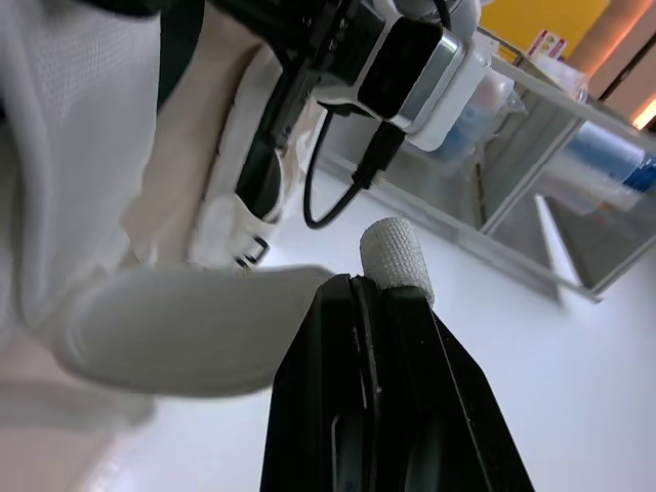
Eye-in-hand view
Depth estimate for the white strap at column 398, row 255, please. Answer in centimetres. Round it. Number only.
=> 9
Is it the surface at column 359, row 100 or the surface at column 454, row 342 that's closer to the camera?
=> surface at column 454, row 342
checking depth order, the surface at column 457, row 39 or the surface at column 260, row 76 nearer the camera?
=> surface at column 457, row 39
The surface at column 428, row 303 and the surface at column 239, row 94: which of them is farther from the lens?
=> surface at column 239, row 94
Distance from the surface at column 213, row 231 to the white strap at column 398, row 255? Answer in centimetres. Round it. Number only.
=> 30
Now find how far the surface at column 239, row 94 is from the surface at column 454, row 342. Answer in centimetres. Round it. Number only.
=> 26
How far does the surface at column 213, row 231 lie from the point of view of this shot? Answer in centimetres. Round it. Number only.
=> 37
